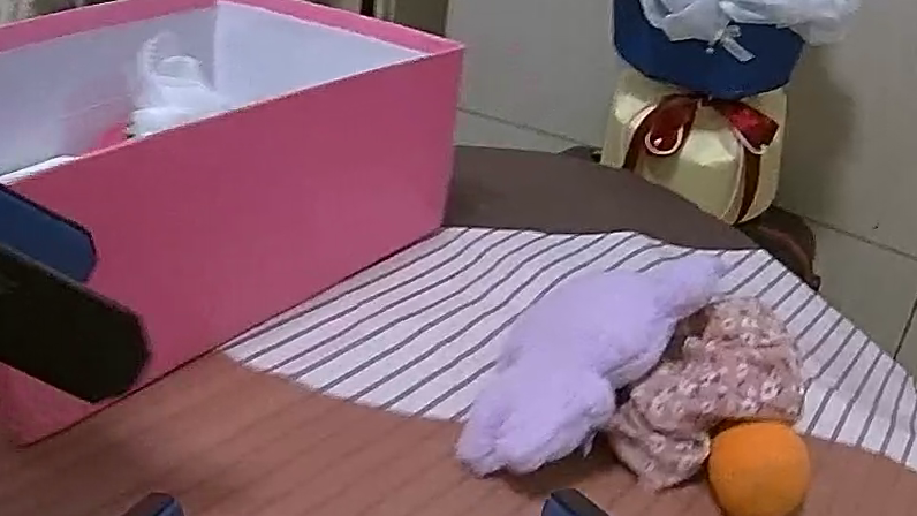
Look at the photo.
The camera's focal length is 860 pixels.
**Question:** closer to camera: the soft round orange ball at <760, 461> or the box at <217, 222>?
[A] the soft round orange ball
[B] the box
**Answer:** A

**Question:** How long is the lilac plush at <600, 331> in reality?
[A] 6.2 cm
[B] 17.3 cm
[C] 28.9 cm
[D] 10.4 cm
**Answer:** D

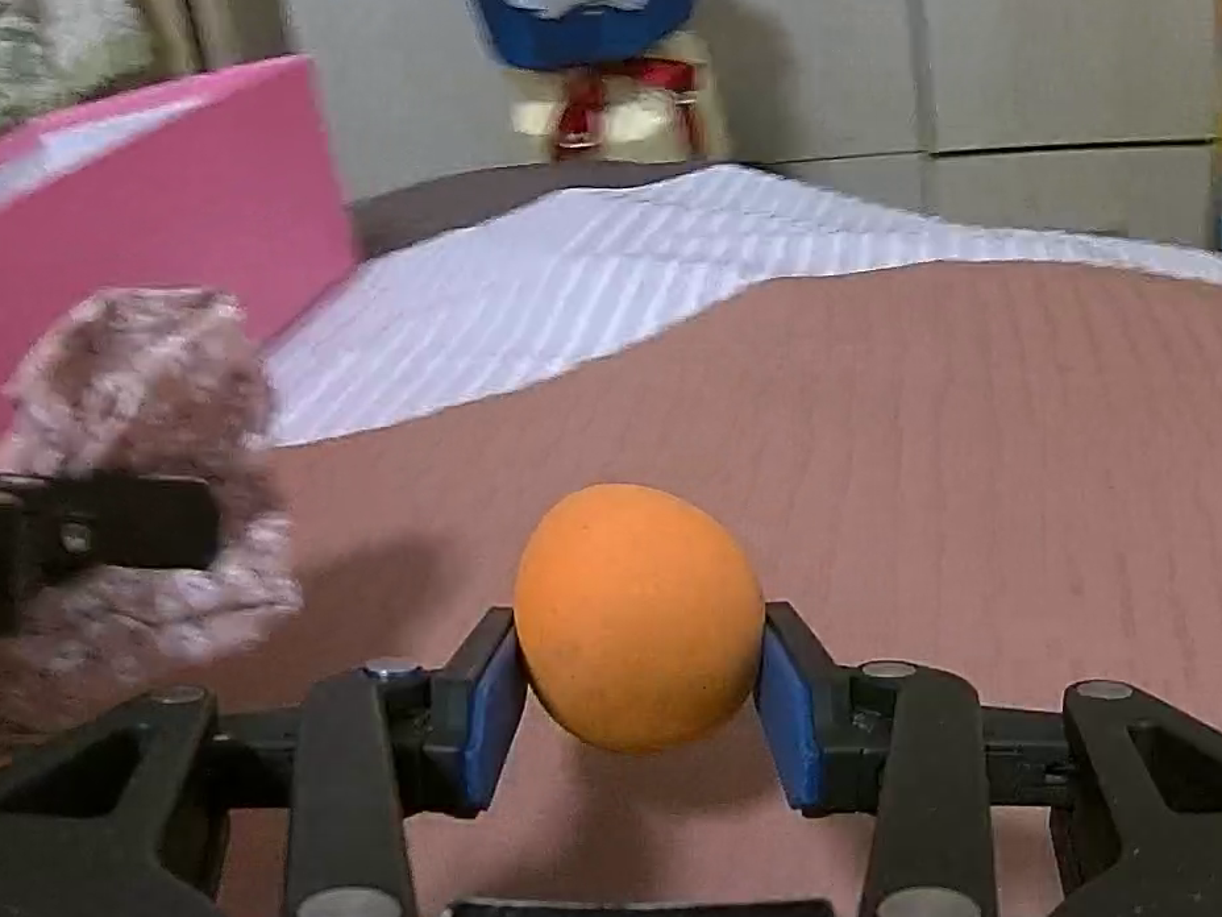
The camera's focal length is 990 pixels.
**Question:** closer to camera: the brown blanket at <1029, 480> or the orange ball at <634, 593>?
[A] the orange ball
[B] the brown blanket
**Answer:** A

